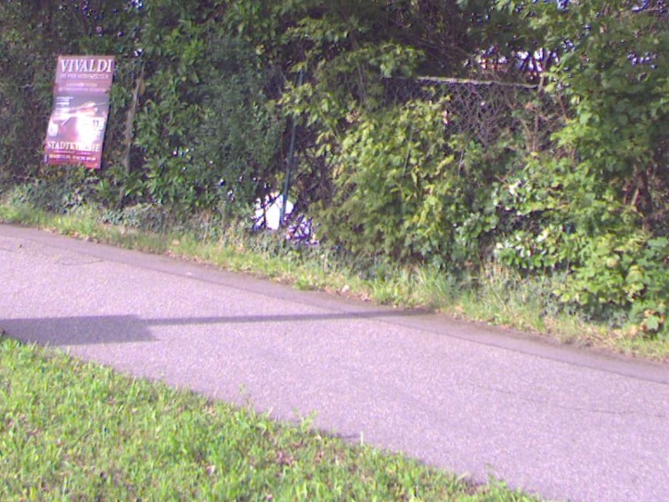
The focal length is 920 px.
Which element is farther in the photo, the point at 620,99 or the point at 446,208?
the point at 446,208

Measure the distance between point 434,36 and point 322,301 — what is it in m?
3.24

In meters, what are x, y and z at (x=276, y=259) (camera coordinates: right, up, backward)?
(-0.55, -0.07, -8.41)

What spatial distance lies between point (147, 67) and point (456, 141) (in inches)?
133

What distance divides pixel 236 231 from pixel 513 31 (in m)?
3.10

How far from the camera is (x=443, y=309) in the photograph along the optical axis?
747 centimetres

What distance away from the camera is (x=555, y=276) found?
746cm

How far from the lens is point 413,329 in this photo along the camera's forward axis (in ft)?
22.0

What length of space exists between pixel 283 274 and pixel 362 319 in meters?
1.42

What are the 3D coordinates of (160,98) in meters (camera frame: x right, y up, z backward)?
(-1.90, 1.58, -9.69)

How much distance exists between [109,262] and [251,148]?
172 centimetres

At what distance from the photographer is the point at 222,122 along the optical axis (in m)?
8.94

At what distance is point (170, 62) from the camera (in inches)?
377

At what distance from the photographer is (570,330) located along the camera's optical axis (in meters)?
7.08

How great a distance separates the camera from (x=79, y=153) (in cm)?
970

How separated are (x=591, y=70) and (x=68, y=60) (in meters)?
5.71

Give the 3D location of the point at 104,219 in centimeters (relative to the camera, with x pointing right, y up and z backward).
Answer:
(-243, 32, -948)

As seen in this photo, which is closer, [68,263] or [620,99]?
[620,99]

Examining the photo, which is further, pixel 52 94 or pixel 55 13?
pixel 55 13

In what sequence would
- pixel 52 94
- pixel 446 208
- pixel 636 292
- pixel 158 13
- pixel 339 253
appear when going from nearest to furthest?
pixel 636 292 < pixel 446 208 < pixel 339 253 < pixel 158 13 < pixel 52 94

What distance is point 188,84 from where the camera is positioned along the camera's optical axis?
930 centimetres

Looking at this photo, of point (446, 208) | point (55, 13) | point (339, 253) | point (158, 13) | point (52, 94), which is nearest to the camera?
point (446, 208)

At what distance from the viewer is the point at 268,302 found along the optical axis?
7.09 metres
